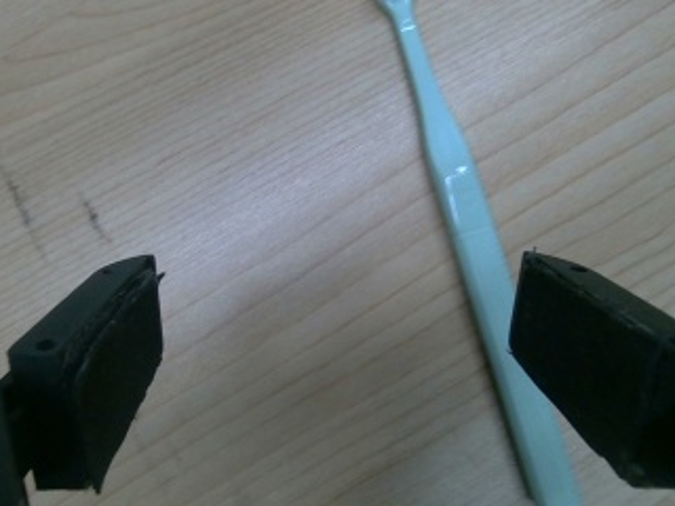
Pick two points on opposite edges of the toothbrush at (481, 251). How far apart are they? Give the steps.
Actual span ≈ 1.3 cm
Opposite edges: (459, 259), (501, 246)
Span in pixels = √((501 − 459)² + (259 − 246)²) = 44 px
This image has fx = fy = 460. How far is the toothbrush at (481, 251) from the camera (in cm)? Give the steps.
Distance = focal length × actual span / span in pixels = 460 × 1.3 / 44 = 13.6 cm
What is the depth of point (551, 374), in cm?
8.6
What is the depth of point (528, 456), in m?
0.132
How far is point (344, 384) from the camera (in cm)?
14.0
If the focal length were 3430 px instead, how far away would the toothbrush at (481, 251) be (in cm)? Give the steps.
Distance = focal length × actual span / span in pixels = 3430 × 1.3 / 44 = 101.3 cm
